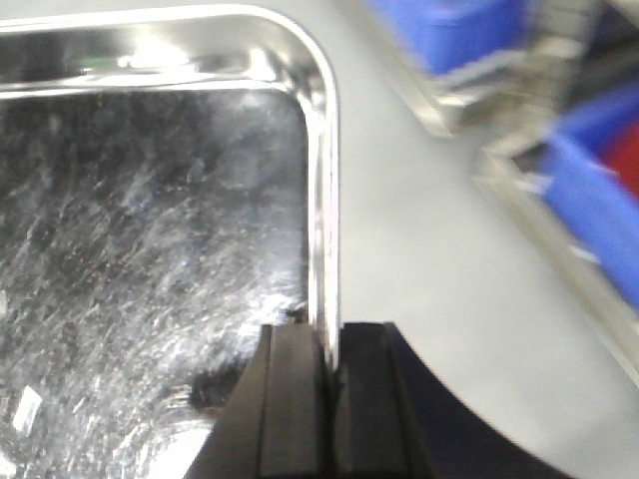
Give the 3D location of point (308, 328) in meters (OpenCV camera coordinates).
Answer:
(-0.003, 0.024, 0.112)

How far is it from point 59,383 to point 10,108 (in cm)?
9.7

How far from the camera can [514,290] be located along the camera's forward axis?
108.6 cm

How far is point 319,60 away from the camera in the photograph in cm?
16.0

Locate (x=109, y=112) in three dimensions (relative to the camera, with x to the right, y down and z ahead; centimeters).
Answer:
(-7.4, -3.9, 17.4)

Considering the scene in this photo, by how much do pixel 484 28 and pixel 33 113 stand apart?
108.6 centimetres

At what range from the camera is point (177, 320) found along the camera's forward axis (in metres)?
0.154

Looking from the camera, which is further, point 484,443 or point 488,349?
point 488,349

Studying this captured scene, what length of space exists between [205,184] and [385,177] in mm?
1085

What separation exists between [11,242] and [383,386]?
142mm

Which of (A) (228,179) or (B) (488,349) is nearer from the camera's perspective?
(A) (228,179)

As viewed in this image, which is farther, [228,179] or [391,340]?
[228,179]

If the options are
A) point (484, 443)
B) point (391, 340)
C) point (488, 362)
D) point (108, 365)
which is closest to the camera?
point (484, 443)

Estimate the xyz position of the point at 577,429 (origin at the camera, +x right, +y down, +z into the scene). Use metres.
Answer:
(0.499, 0.400, 0.976)

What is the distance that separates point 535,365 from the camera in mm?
1004

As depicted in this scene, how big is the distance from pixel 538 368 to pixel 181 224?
1.010 metres

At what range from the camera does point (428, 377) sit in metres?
0.093

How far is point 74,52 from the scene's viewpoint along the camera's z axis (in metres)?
0.172

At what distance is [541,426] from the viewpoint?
3.192 feet

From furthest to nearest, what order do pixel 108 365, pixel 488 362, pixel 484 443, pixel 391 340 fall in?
pixel 488 362
pixel 108 365
pixel 391 340
pixel 484 443

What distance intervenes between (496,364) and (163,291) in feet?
3.284

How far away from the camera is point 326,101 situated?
169mm

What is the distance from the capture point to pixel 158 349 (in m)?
0.153
